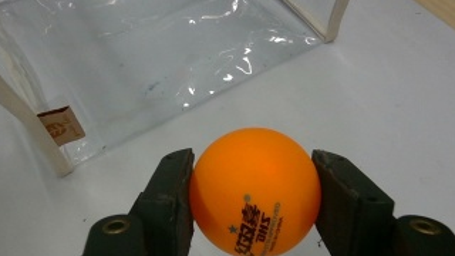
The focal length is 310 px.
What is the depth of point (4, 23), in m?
0.28
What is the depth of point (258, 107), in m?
0.24
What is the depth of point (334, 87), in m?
0.25
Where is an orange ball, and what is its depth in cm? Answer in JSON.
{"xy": [255, 194], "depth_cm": 6.6}
